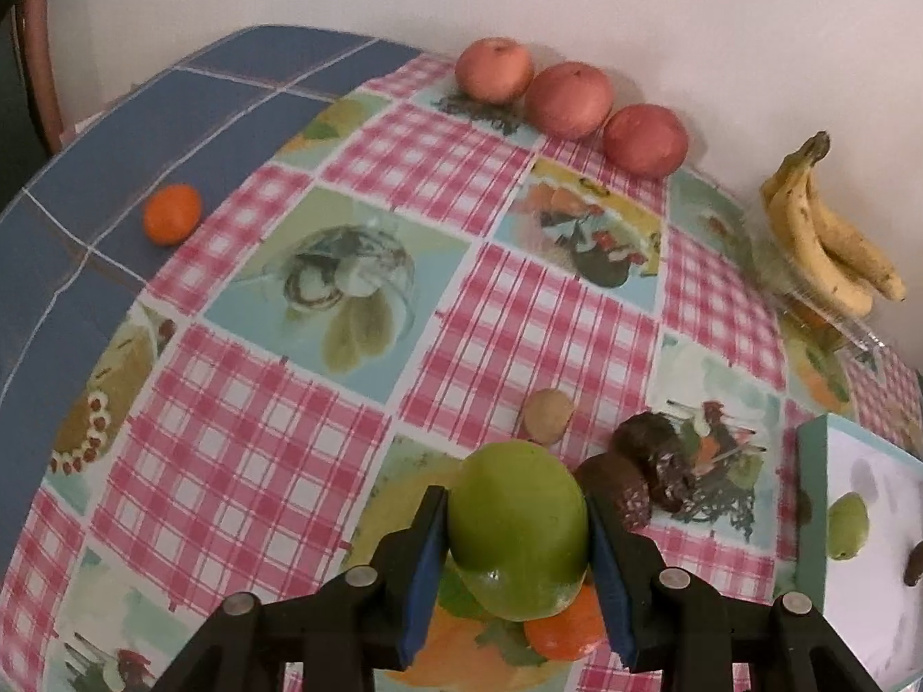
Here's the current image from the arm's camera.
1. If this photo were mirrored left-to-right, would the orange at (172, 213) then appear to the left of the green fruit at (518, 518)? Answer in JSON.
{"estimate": "no"}
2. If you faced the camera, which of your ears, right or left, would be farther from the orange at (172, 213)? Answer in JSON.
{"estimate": "left"}
